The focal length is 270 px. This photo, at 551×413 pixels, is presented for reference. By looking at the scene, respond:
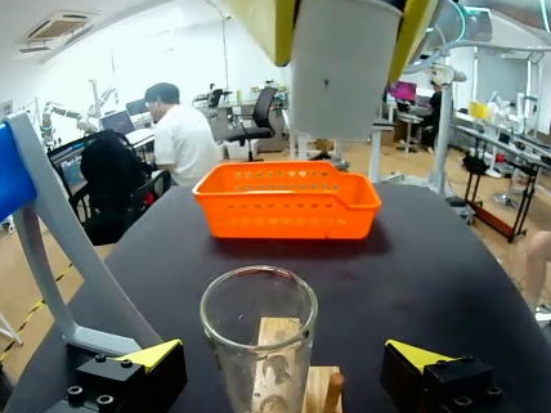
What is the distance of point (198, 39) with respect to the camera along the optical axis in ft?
14.650

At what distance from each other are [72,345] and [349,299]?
36.6cm

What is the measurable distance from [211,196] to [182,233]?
0.401ft

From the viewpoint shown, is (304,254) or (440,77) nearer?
(304,254)

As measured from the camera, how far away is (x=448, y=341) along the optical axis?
0.234 metres

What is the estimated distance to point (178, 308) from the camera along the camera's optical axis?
0.314m

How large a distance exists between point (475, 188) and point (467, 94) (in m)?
3.745

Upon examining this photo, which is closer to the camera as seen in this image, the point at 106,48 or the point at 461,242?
the point at 461,242

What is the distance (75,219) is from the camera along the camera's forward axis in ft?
0.577

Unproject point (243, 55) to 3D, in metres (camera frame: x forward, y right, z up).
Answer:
(4.535, -0.590, 2.837)

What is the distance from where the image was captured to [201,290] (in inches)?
13.54

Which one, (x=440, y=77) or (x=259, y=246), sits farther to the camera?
(x=440, y=77)

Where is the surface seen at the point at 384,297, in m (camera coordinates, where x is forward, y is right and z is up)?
(0.311, 0.137, -0.112)

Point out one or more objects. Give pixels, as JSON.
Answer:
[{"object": "white stopper", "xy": [340, 71]}]

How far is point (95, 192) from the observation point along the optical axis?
1089mm

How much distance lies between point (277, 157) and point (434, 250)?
3.265 m

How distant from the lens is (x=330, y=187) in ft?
1.730

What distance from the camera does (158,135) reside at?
1568mm
